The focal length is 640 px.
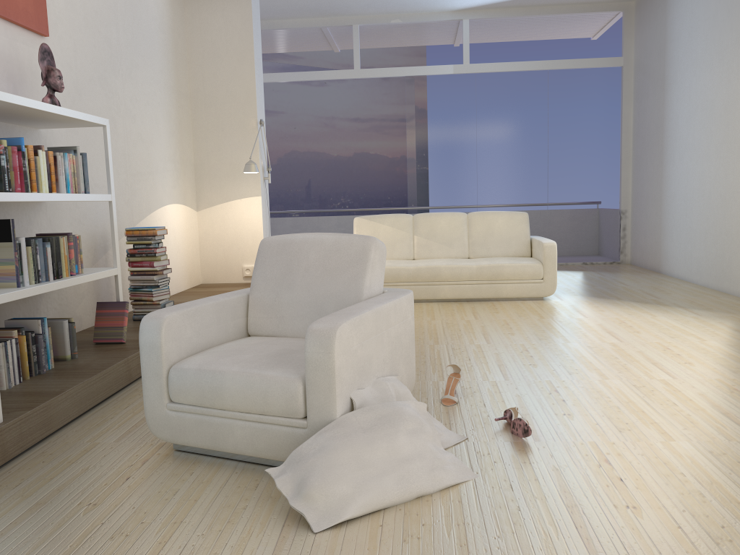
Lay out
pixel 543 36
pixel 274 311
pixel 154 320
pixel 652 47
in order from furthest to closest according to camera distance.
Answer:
1. pixel 543 36
2. pixel 652 47
3. pixel 274 311
4. pixel 154 320

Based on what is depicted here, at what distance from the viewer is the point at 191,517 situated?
2.08m

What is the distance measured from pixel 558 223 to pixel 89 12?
6.63 metres

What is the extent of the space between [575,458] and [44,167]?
2.98 m

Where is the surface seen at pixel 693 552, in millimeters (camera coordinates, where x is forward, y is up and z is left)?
(1791, -768, -904)

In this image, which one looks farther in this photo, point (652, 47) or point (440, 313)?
point (652, 47)

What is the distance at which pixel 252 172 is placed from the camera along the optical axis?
626cm

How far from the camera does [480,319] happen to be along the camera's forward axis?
5.30m

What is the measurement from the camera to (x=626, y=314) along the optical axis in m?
5.33

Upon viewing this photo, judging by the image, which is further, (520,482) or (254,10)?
(254,10)

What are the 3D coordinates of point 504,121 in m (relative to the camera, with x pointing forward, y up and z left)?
(9.06, 2.20, -1.91)

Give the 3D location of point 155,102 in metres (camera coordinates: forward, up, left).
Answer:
(5.84, 1.60, 1.96)

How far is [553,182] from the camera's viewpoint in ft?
29.9

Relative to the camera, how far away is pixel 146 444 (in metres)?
2.73

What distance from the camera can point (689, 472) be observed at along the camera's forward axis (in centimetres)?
230

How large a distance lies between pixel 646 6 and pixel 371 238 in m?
7.23

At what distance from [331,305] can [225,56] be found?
4691 mm

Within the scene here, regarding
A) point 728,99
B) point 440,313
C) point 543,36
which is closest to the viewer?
point 440,313

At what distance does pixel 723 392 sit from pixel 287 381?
88.3 inches

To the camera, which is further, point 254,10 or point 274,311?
point 254,10

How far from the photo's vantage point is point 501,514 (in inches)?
80.4

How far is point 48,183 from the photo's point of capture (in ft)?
11.4

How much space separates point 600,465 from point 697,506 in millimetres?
384
